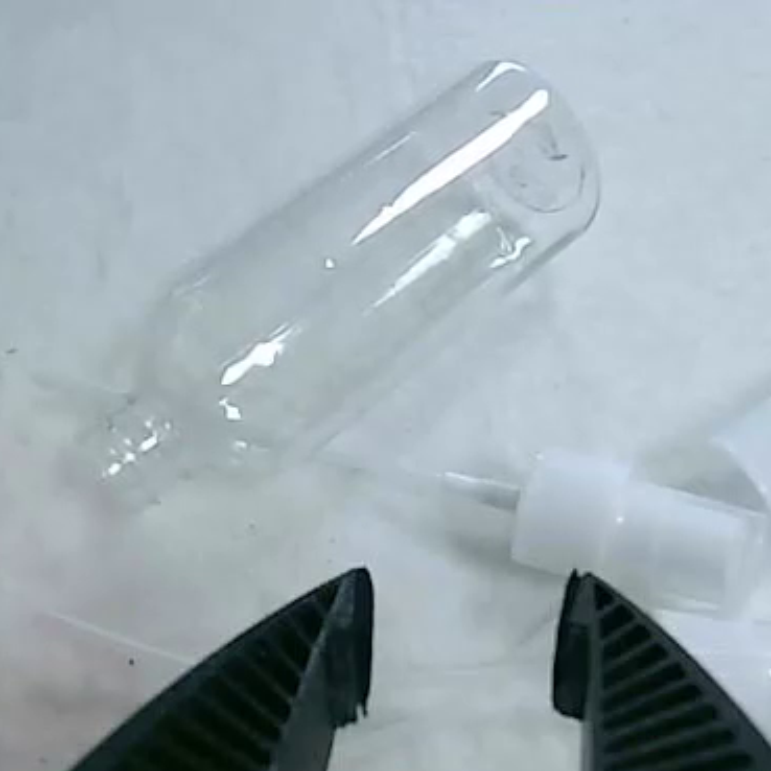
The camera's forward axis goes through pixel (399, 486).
**Question:** Compute the position of the bottle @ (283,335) relative to the camera in cm. Axis convention: x right, y up, z backward.
**Answer:** (-2.6, 3.5, -21.2)

